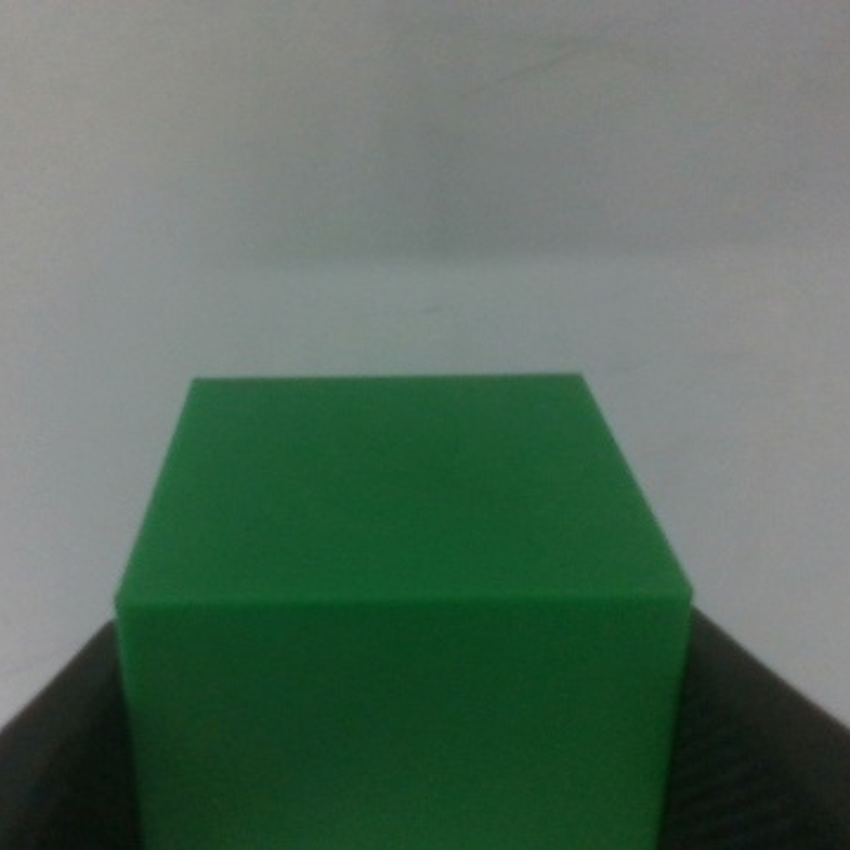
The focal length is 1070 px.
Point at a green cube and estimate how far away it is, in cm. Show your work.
Location: (404, 603)
Endpoints: (119, 612), (688, 612)
Apparent span = 688 - 119 = 569 px
Real span: about 5.3 cm
Depth = focal length * real span / apparent span = 1070 * 5.3 / 569 = 10.0 cm
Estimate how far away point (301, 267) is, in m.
0.186
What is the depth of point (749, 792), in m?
0.086
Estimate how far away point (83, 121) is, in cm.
17.5
